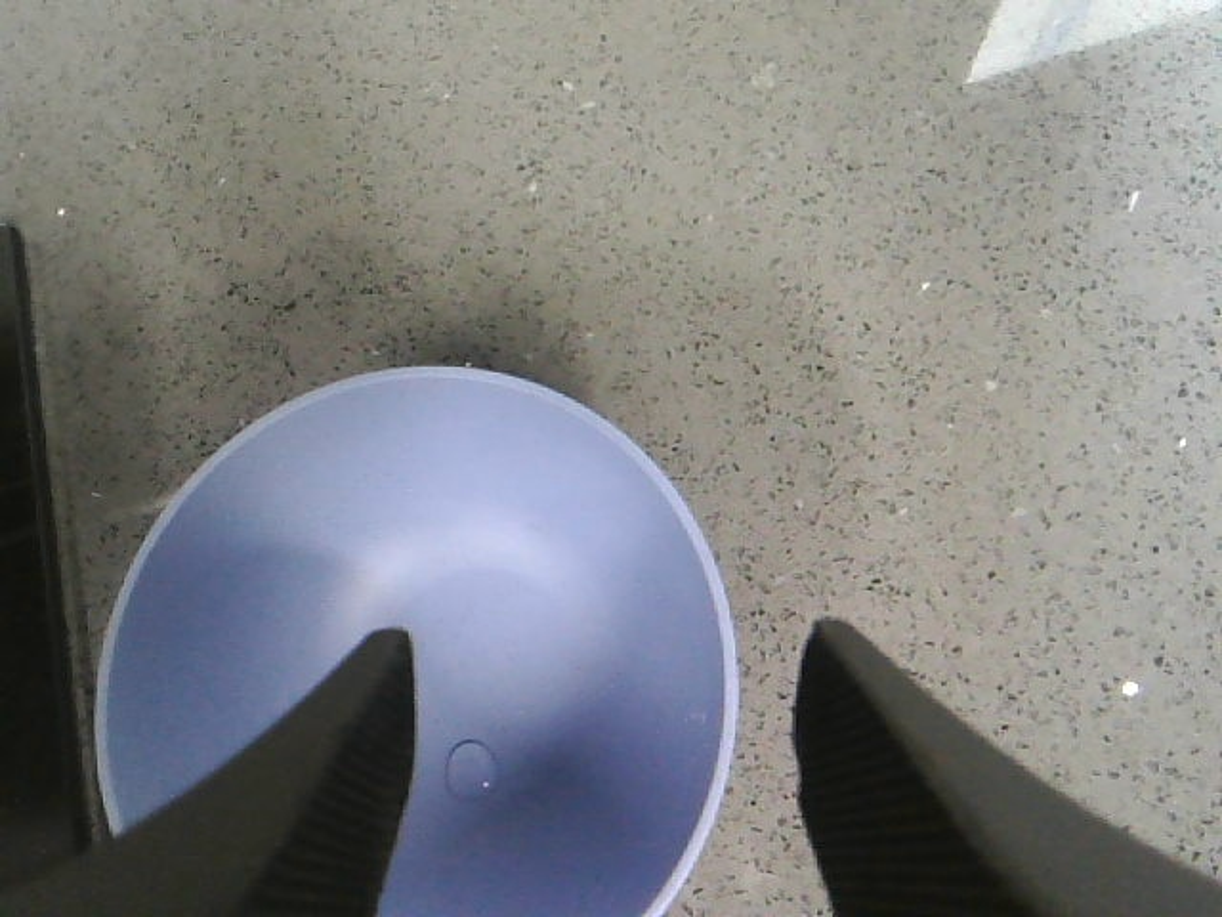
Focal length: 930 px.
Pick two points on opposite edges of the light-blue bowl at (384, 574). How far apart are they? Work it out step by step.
Real span ≈ 15.1 cm
Opposite edges: (105, 641), (736, 641)
Span in the image = 736 - 105 = 631 px
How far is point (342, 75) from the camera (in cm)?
35.4
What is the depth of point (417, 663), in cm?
28.5
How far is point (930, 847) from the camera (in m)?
0.077
